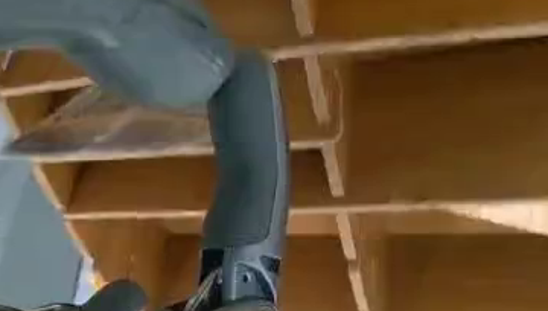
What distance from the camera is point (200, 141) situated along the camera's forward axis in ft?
0.428

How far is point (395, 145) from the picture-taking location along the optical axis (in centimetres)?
20.0

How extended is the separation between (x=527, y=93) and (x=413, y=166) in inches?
1.50

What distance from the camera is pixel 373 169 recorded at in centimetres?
19.8

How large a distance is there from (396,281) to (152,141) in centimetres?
15.4

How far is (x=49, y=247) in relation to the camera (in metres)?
1.362

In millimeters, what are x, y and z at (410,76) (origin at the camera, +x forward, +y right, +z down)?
(212, 41, -24)

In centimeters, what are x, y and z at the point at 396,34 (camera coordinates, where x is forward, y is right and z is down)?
(16.0, 2.8, -2.8)

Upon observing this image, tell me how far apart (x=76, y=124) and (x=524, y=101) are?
0.124 metres

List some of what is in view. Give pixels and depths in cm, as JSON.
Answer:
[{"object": "box", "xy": [542, 125], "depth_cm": 19.0}]

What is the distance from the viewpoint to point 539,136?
18.8 centimetres

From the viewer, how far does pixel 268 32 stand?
0.173 metres

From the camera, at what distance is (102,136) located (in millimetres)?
146

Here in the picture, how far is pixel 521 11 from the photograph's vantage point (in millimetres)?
153
